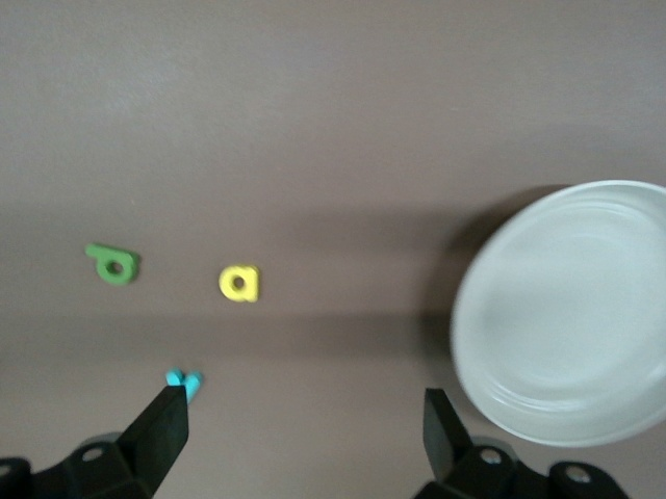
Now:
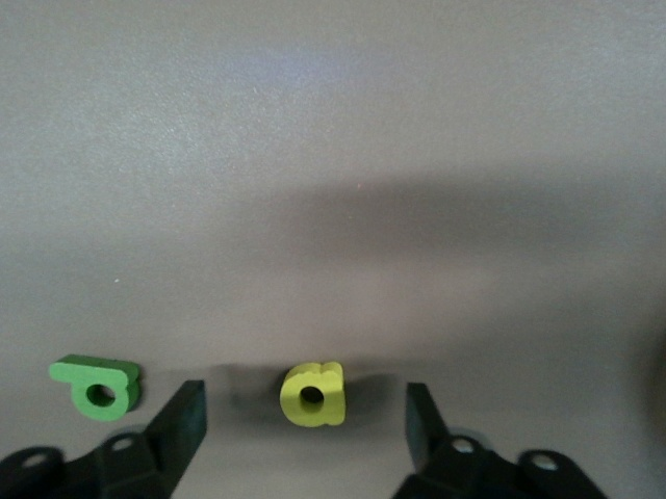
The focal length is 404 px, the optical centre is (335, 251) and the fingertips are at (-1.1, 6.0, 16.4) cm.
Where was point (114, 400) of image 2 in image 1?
[123, 272]
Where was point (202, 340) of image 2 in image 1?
[178, 243]
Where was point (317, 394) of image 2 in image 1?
[242, 281]
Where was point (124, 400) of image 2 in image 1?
[128, 272]
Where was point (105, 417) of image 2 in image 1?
[115, 282]
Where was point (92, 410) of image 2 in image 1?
[107, 276]
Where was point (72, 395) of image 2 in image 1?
[97, 265]
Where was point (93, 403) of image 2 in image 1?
[109, 272]
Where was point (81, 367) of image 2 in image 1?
[104, 249]
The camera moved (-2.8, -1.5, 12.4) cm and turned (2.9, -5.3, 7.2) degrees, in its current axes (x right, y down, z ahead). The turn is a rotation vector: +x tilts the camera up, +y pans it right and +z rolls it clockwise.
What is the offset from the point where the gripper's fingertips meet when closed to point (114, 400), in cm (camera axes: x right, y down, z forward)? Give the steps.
Match in image 1: (123, 272)
Lens distortion: small
Corrected for the turn = (123, 272) rotated by (-2.9, 5.3, -7.2) degrees = (173, 314)
Parallax in y = 314 - 400 = -86 px
Pixels from centre = 314 - 251 = 63 px
Depth = (focal length * move down - pixels from centre * move ahead) / parallax = (404 * (-1.5) - 63 * 12.4) / (-86) = (-606 - 781.2) / (-86) = -1387.2 / (-86) = 16.1 cm
Right of the camera ≈ -8.9 cm
Down from the camera ≈ 6.1 cm
From the fingertips = (right, down, depth) - fingertips = (-8.9, 6.1, 16.1) - (-1.1, 6.0, 16.4) = (-7.8, 0.1, -0.3) cm
If I closed now, would that point be between the fingertips? no
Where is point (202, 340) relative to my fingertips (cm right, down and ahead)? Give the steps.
Match in image 1: (178, 243)
Lens distortion: small
Corrected for the turn = (178, 243) rotated by (-2.9, 5.3, -7.2) degrees = (221, 280)
Parallax in y = 280 - 340 = -60 px
Pixels from centre = 280 - 251 = 29 px
Depth = (focal length * move down - pixels from centre * move ahead) / parallax = (404 * (-1.5) - 29 * 12.4) / (-60) = (-606 - 359.6) / (-60) = -965.6 / (-60) = 16.1 cm
Right of the camera = (x - centre x) * depth / focal length = (202 - 335) * 16.1 / 404 = -5.3 cm
Down from the camera = (y - centre y) * depth / focal length = (340 - 251) * 16.1 / 404 = 3.5 cm
From the fingertips = (right, down, depth) - fingertips = (-5.3, 3.5, 16.1) - (-1.1, 6.0, 16.4) = (-4.2, -2.5, -0.3) cm
If I closed now, would that point be between the fingertips? no
